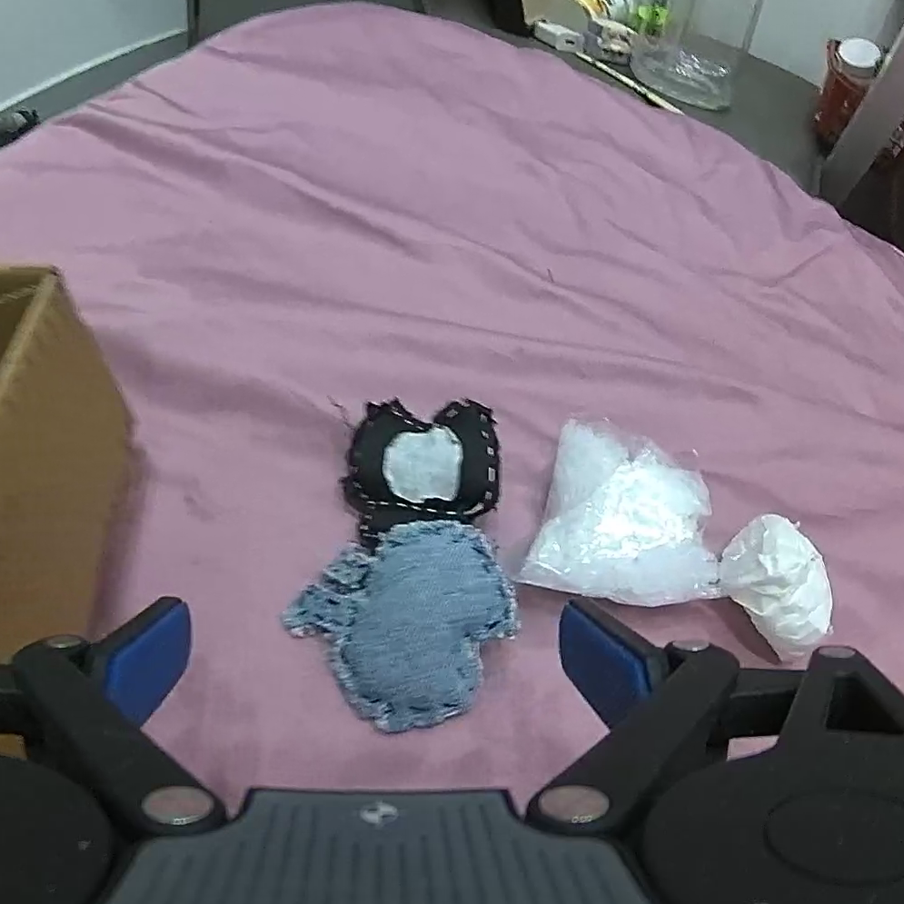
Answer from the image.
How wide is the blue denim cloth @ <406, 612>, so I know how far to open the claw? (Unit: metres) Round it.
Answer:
Roughly 0.06 metres.
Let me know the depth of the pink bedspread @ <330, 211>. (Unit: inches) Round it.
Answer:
Roughly 13 inches.
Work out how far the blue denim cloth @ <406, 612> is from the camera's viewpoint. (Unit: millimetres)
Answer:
Roughly 196 millimetres.
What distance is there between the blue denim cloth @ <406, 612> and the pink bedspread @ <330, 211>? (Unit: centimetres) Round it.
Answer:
Roughly 23 centimetres.
